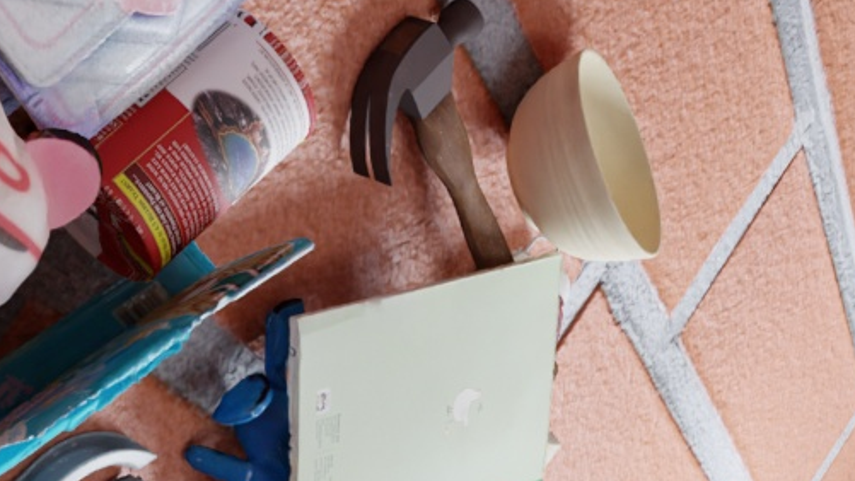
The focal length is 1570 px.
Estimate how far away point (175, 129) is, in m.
0.718
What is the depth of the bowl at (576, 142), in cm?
108.8
